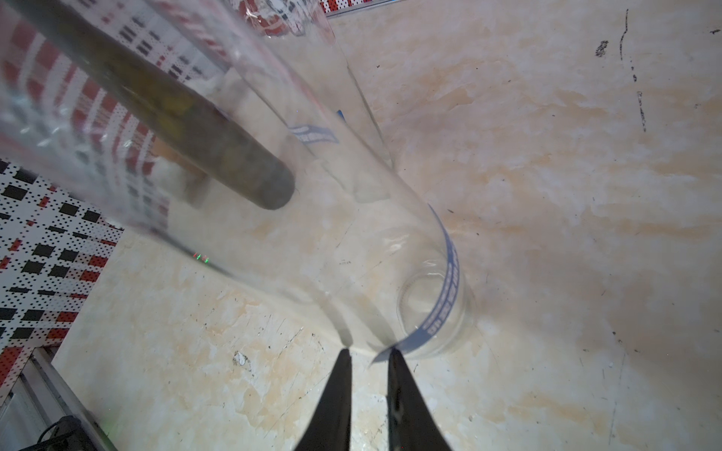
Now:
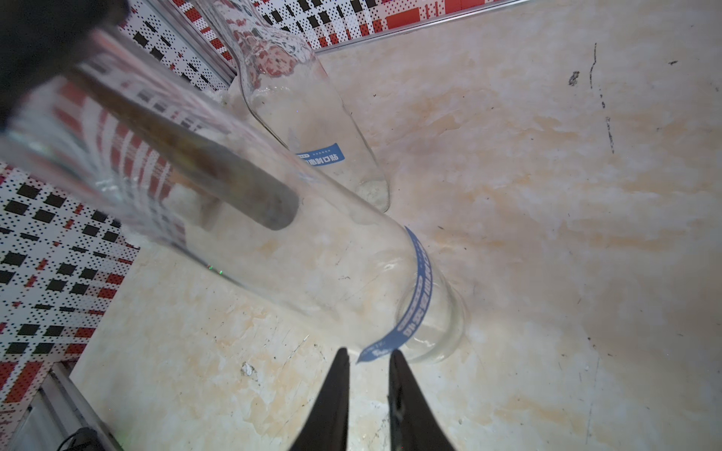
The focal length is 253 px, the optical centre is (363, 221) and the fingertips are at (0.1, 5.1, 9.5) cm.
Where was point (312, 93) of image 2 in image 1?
[316, 56]
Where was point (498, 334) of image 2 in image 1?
[513, 326]
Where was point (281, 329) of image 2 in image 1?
[276, 317]
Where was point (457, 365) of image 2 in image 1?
[468, 359]
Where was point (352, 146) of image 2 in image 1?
[357, 116]
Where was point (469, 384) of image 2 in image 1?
[481, 379]
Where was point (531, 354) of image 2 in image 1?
[549, 348]
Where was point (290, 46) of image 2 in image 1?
out of view
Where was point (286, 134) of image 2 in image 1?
[284, 103]
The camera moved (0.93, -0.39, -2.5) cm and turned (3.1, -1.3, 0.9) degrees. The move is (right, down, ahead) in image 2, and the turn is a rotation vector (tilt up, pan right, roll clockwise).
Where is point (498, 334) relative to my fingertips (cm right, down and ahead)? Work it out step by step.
Match in image 1: (513, 326)
Lens distortion: small
With the camera's turn undone = (513, 326) rotated by (-3.1, 1.3, -0.9) degrees = (526, 342)
Disparity in x = 526 - 498 = 28 px
Pixels from centre = 526 - 363 = 163 px
Depth = (focal length * move right - pixels from centre * move ahead) / disparity = (253 * 0.93 - 163 * (-2.5)) / 28 = (235.29 - (-407.5)) / 28 = 642.79 / 28 = 23.0 cm
Right of the camera ~ 12.3 cm
Down from the camera ~ 9.6 cm
Offset = (right, down, depth) - fingertips = (12.3, 9.6, 23.0) - (0.1, 5.1, 9.5) = (12.2, 4.5, 13.5) cm
Is that point where the fingertips would close? no
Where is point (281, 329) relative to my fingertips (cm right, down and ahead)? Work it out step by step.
Match in image 1: (276, 317)
Lens distortion: small
With the camera's turn undone = (276, 317) rotated by (-3.1, 1.3, -0.9) degrees = (282, 334)
Disparity in y = 334 - 329 = 5 px, too small to triangulate
Estimated depth ~ 32.5 cm
Right of the camera ~ -10.6 cm
Down from the camera ~ 12.9 cm
Offset = (right, down, depth) - fingertips = (-10.6, 12.9, 32.5) - (0.1, 5.1, 9.5) = (-10.7, 7.8, 23.0) cm
Is that point where the fingertips would close? no
